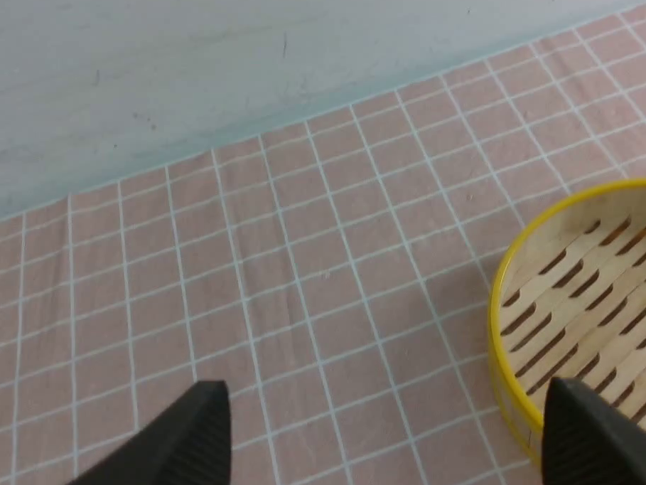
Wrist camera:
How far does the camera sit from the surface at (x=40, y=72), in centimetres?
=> Somewhere near 55.0 centimetres.
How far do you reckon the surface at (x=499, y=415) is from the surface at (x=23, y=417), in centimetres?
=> ~37.0 centimetres
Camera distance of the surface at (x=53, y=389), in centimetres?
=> Maybe 53.5 centimetres.
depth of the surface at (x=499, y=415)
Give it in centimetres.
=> Somewhere near 44.1 centimetres.
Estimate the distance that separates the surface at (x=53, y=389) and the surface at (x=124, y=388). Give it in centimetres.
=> That's roughly 6.1 centimetres.
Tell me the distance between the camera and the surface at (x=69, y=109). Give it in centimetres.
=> Somewhere near 58.4 centimetres.
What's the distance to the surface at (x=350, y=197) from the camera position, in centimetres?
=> About 59.0 centimetres from the camera.
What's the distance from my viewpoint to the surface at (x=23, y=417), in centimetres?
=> About 52.5 centimetres from the camera.
